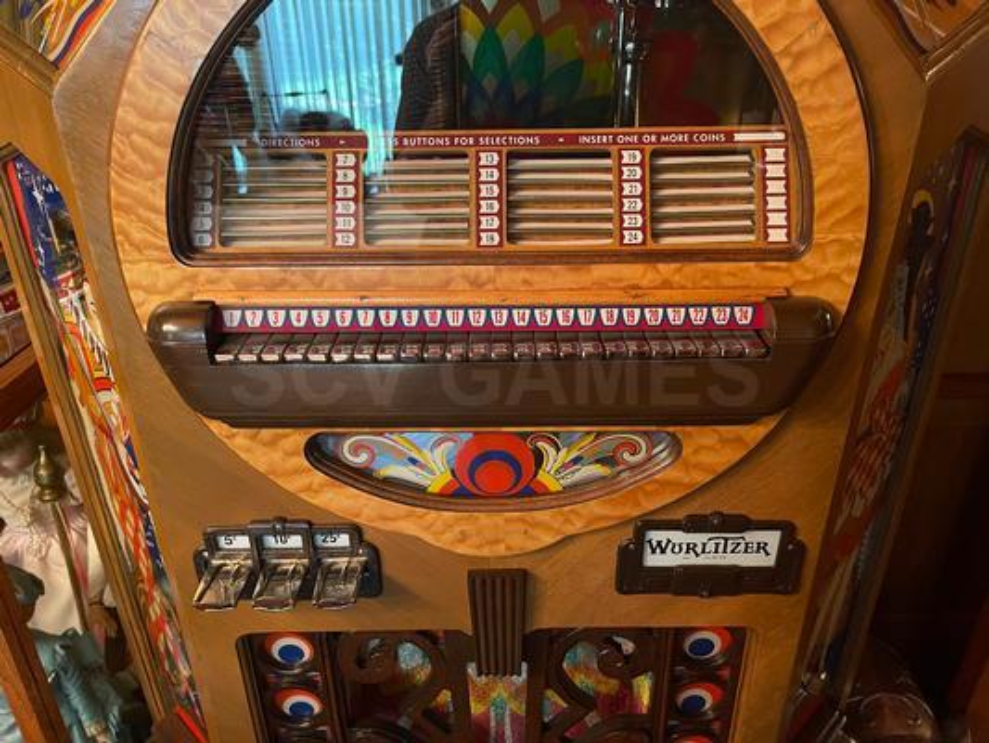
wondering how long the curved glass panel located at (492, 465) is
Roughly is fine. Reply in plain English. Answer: Around 260 millimeters long.
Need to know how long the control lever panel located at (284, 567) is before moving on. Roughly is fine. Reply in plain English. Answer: 133 millimeters or so.
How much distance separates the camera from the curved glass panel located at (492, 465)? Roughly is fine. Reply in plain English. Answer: 868 millimeters or so.
